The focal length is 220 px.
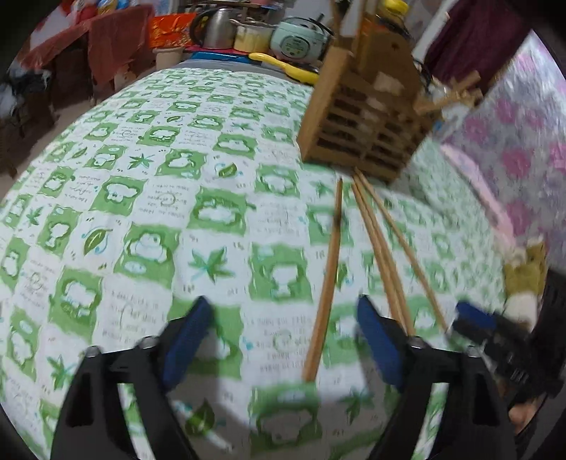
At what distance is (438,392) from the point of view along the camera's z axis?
0.119m

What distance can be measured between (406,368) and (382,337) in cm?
2.3

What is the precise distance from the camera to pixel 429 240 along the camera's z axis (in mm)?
233

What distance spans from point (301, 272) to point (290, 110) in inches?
11.68

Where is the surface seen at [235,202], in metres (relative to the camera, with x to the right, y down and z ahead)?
(-0.039, -0.031, 0.169)

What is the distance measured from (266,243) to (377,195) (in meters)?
0.165

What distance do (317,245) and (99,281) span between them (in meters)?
0.161

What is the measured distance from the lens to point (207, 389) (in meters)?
0.090

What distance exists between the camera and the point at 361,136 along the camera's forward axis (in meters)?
0.214

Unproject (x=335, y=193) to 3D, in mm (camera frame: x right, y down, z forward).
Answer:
(53, -50, 218)

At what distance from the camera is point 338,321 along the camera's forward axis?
139 millimetres

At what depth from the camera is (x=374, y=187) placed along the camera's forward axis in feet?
0.837

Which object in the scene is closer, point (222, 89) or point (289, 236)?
point (289, 236)

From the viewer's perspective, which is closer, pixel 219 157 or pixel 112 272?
pixel 112 272

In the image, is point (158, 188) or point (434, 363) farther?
point (158, 188)

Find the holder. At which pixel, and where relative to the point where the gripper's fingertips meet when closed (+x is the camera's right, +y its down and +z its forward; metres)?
[360,117], offset (0.082, -0.167, 0.063)

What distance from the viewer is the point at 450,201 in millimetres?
338

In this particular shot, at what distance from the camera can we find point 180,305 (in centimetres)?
11.2
